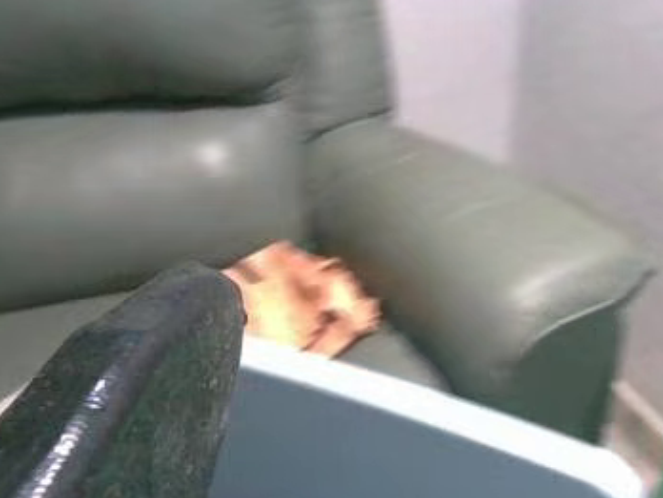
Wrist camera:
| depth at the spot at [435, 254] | 861 mm |
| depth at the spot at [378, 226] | 944 mm |
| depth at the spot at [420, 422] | 446 mm |
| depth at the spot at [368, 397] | 462 mm |
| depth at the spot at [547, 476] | 413 mm |
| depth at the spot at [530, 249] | 819 mm |
